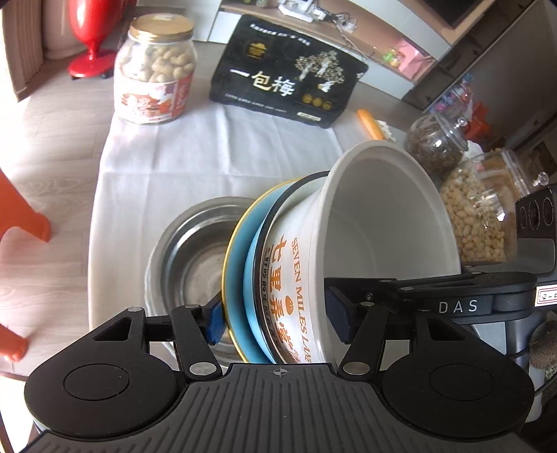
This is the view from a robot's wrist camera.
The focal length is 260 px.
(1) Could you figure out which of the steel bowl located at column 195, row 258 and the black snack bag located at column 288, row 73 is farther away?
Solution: black snack bag
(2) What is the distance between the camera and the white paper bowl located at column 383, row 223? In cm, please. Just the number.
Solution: 17.7
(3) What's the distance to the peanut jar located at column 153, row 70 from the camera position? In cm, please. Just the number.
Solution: 25.9
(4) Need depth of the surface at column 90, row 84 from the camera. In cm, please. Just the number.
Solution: 76.8
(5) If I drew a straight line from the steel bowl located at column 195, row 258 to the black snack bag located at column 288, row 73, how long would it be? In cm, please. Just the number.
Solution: 33.2
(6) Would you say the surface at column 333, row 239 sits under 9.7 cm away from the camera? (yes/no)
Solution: No
